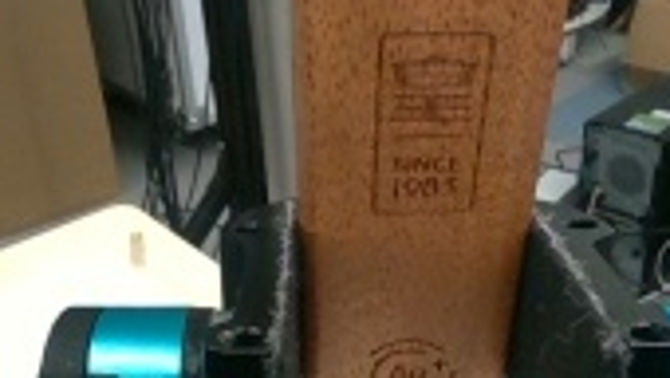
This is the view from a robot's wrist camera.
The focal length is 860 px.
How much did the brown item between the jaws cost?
I can't tell from the photo.

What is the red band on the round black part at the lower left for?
The band on that round black part is blue, not red, and its purpose isn't clear from the photo.

What distance separates the surface at (262, 293) from the camera? Measure in cm. Roughly is fine. Just the number.
8

For this photo, is the surface at (17, 88) or the surface at (352, 175) closer to the camera?
surface at (352, 175)

What depth does the camera see the point near (439, 167) at? Measure in cm. Roughly is fine. Just the number.
9

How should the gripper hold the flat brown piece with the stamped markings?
Grip it evenly by its two side edges, firmly enough that it doesn't slip or twist.

Which has the larger depth value, the surface at (439, 135) or the surface at (68, 171)?
surface at (68, 171)

